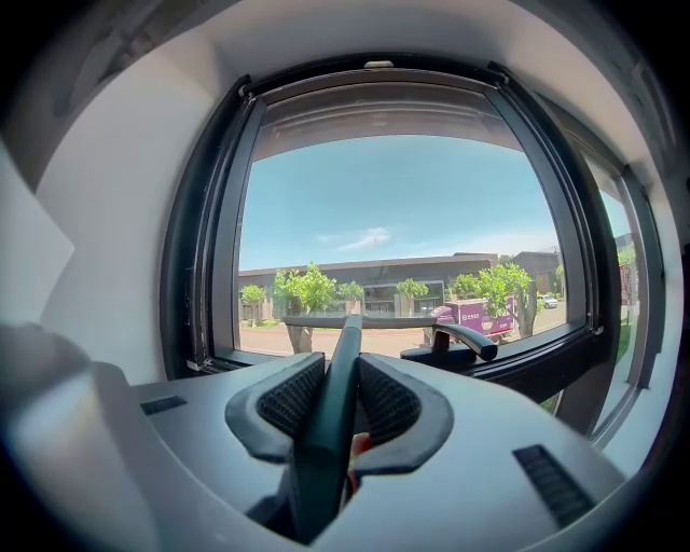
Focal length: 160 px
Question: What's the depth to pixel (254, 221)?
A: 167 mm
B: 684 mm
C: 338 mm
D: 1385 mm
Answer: C

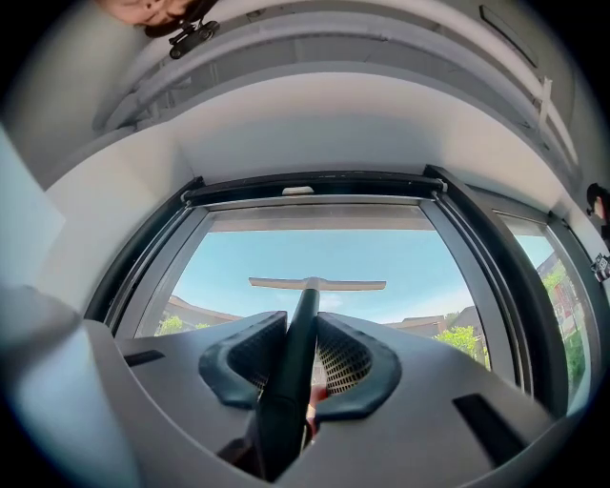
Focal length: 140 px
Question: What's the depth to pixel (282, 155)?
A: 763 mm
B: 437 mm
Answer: B

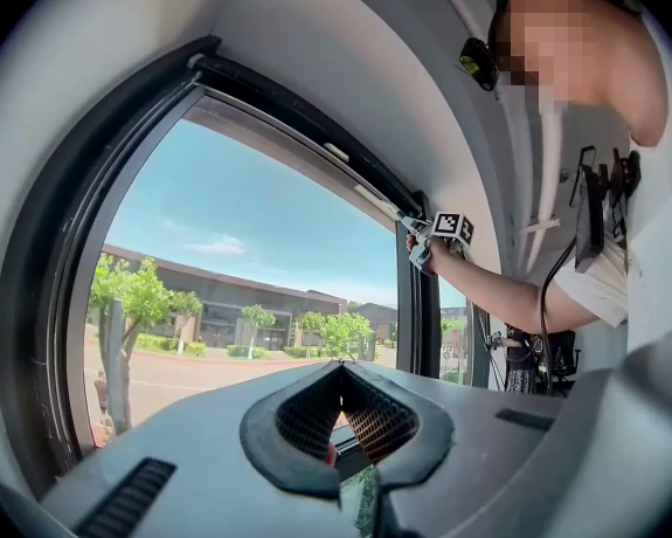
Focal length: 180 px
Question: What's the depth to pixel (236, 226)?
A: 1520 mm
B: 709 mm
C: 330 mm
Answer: C

